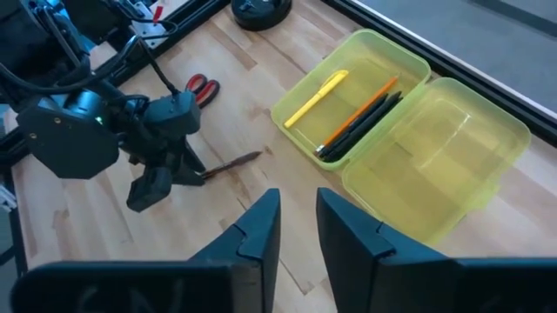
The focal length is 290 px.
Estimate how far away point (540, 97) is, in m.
1.195
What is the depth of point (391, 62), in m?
0.448
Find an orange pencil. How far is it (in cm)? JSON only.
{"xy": [393, 79], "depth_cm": 44.0}
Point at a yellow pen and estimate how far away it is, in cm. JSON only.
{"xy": [337, 76], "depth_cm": 46.2}
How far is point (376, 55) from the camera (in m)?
0.460
